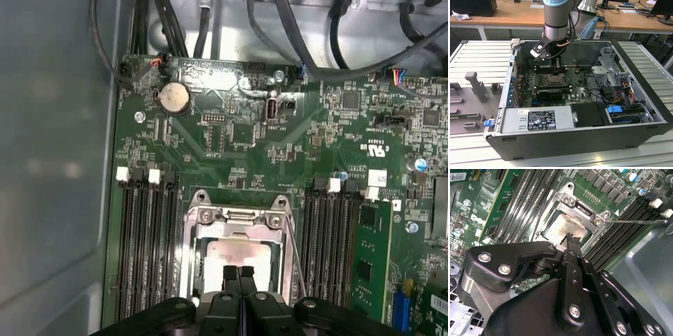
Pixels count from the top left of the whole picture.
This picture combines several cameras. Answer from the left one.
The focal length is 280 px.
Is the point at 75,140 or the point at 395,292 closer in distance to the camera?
the point at 75,140

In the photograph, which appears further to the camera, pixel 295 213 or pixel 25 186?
pixel 295 213

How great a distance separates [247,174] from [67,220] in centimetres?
11.2

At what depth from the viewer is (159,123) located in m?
0.192

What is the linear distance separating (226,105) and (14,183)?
13.1cm

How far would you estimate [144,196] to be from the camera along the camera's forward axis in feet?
0.618

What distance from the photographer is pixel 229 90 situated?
0.634 ft

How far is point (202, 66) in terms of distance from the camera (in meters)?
0.193

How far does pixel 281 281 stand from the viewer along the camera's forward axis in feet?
0.619

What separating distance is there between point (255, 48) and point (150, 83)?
8.3cm

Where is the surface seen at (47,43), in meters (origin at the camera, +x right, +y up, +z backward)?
(-0.074, 0.054, -0.116)

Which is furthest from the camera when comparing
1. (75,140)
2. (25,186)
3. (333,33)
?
(333,33)

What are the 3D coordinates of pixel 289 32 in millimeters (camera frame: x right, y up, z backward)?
(35, 73, -146)

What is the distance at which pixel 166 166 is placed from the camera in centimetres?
19.1

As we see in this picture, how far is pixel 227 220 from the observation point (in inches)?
7.32

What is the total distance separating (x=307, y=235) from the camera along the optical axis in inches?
7.48

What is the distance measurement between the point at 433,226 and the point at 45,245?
0.783 ft
